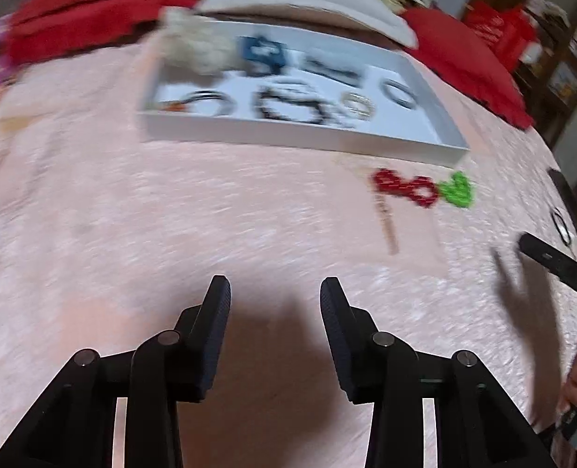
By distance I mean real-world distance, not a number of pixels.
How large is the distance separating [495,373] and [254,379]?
205 millimetres

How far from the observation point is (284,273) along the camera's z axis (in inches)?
7.44

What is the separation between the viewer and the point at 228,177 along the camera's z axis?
0.22 m

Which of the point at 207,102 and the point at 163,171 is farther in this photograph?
the point at 207,102

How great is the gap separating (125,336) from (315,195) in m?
0.17

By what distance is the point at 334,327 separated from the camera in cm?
9.3

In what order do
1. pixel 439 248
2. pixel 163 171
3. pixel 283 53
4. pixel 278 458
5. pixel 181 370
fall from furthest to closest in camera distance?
pixel 283 53, pixel 439 248, pixel 163 171, pixel 278 458, pixel 181 370

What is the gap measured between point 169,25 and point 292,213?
0.23 meters

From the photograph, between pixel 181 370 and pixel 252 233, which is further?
pixel 252 233

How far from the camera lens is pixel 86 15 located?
22.6 centimetres

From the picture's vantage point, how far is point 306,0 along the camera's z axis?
34.7 cm

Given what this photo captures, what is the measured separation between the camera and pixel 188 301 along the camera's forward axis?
166 millimetres

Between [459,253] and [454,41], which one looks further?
[454,41]

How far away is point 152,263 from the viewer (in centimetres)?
17.2

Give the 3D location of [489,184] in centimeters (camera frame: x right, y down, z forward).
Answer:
(25.6, -5.8, 29.8)

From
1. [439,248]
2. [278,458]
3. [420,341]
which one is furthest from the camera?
[439,248]

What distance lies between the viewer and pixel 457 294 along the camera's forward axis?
210 millimetres

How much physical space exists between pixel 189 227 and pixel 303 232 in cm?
8.0

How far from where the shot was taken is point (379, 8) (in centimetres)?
36.8

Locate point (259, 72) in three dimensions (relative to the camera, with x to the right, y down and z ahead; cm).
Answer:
(-3.2, -18.7, 29.4)

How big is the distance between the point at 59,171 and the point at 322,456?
11.33 inches

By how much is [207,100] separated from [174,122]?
62 mm

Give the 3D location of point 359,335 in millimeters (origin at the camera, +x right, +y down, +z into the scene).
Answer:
(22, 31, 82)
